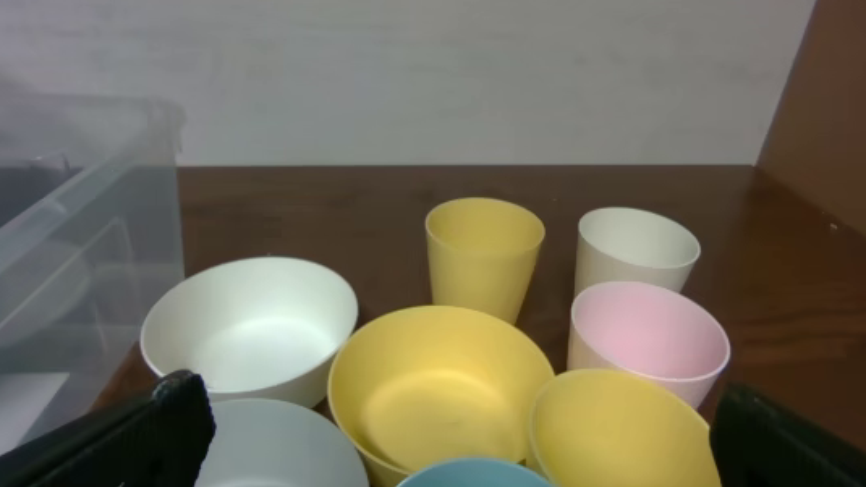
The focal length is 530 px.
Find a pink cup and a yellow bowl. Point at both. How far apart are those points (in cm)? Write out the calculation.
Pink cup: pixel (646, 334), depth: about 30.6 cm
Yellow bowl: pixel (437, 376), depth: about 33.3 cm
Difference across the image: about 12.7 cm
Depth difference = 33.3 - 30.6 = 2.7 cm
Straight-line distance = sqrt(difference across the image^2 + depth difference^2) = sqrt(12.7^2 + 2.7^2) = 13.0 cm
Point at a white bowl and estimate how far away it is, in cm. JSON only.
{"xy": [251, 326], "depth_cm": 35.6}
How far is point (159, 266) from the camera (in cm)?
36.1
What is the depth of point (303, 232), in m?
0.482
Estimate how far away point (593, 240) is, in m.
0.367
